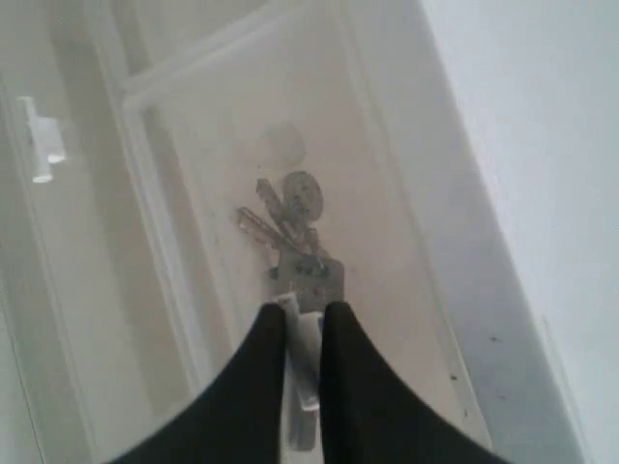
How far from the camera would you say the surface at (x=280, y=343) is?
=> Close to 10.0 centimetres.
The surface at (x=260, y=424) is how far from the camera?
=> It's 7.0 centimetres away.
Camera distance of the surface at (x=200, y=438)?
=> Depth: 6.3 centimetres.
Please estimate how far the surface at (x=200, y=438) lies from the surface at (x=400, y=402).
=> Estimated: 3.1 centimetres.
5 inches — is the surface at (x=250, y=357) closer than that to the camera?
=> Yes.
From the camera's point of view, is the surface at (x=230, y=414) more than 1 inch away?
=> Yes.
